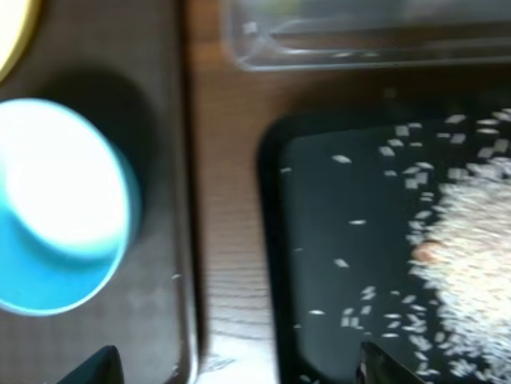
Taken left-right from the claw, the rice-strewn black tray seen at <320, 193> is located 5.2 cm right.
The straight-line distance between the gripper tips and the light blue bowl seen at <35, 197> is 23.4 cm.
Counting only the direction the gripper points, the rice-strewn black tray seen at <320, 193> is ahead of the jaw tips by 16.4 cm.
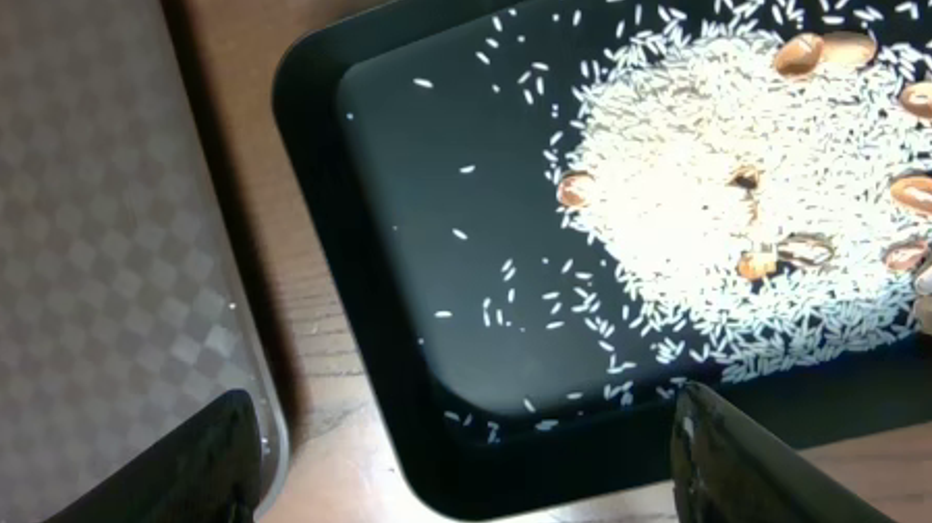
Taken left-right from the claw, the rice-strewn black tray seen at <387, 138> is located 2.7 cm left.
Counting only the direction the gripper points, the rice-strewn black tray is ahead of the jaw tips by 18.4 cm.
